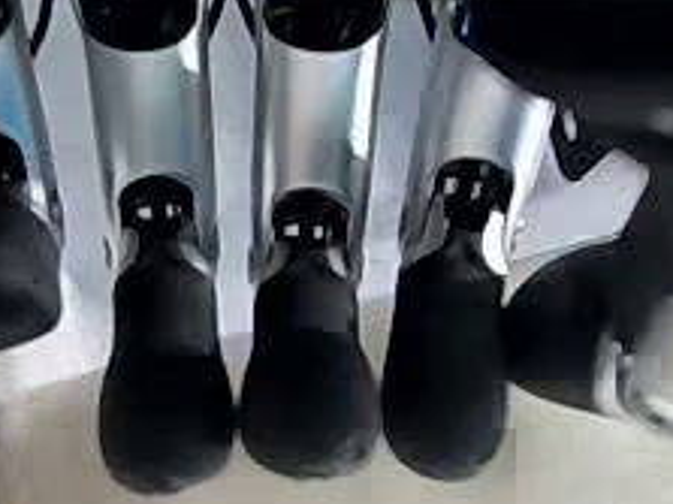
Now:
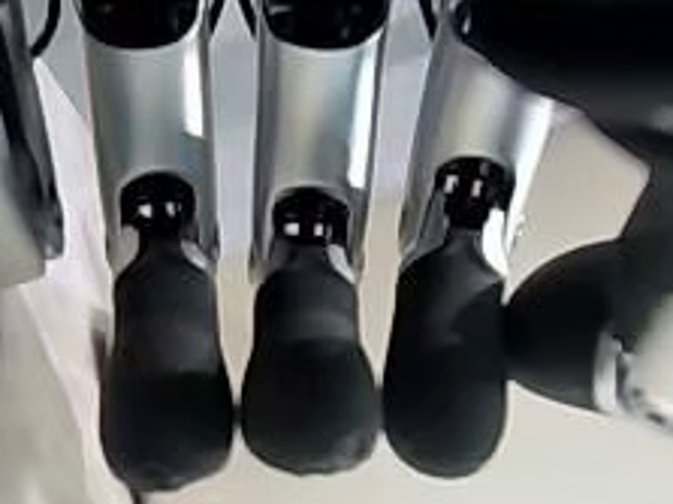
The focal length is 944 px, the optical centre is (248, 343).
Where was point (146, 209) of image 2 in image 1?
on the gripper
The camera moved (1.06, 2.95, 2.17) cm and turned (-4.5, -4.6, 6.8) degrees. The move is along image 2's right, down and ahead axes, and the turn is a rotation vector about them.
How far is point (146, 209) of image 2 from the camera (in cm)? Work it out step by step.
Match in image 1: it moves with the camera, so can't triangulate
Estimated depth ≈ 13.2 cm
